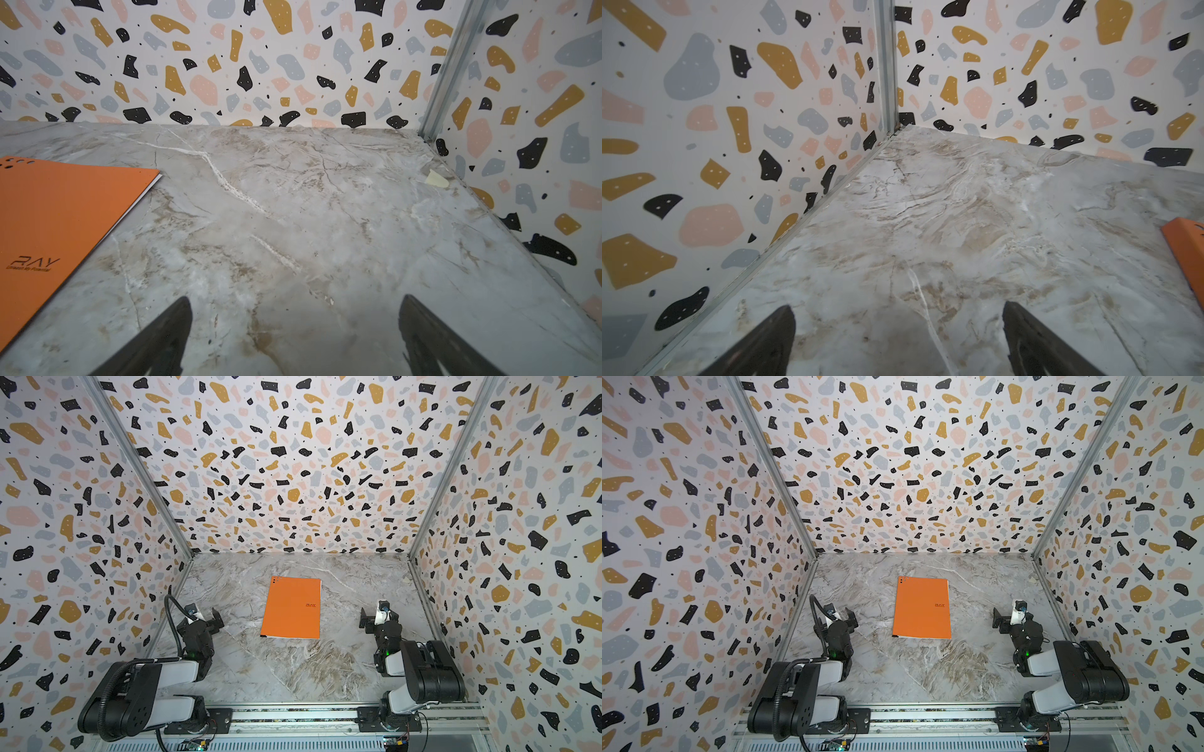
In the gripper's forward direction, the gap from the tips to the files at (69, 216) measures 15.0 centimetres.
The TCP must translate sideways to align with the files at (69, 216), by 26.9 centimetres to the left.
